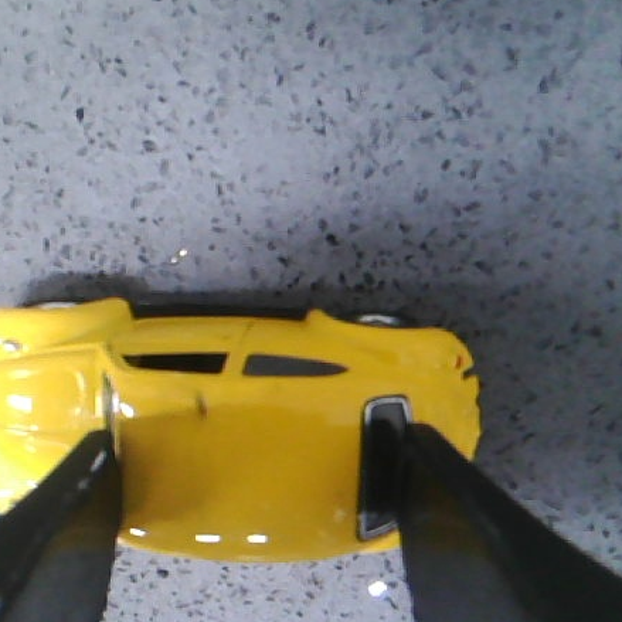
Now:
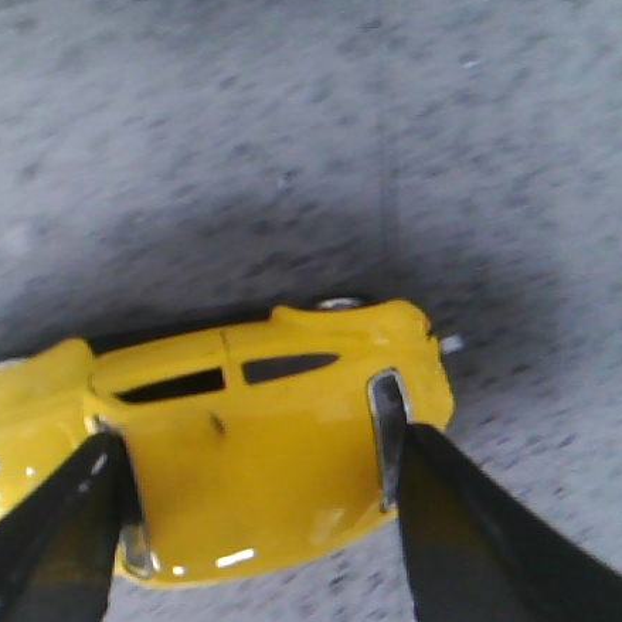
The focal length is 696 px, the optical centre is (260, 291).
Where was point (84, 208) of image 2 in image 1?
[604, 120]
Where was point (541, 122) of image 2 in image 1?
out of view
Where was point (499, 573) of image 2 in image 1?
on the gripper
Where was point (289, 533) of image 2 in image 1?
moved
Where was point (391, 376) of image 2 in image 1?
moved
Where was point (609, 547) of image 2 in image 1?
out of view
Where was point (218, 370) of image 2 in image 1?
moved
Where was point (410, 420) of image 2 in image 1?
moved
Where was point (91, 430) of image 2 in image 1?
moved
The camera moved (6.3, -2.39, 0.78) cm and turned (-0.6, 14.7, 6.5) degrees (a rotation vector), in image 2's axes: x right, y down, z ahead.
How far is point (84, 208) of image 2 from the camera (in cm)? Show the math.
Same point in image 1: (604, 120)
Lens distortion: small
Corrected for the turn = (604, 120) rotated by (0.6, -14.7, -6.5) degrees = (384, 101)
Disparity in x = 384 − 84 = 300 px
Pixels from centre = 384 − 260 = 124 px
Depth = (focal length × move right − pixels from centre × move ahead) ÷ disparity = (696 × 6.3 − 124 × 0.78) ÷ 300 = (4384.8 − 96.72) ÷ 300 = 4288.08 ÷ 300 = 14.3 cm
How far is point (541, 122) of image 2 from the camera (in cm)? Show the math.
Same point in image 1: out of view, so can't triangulate
Estimated depth ≈ 15.7 cm
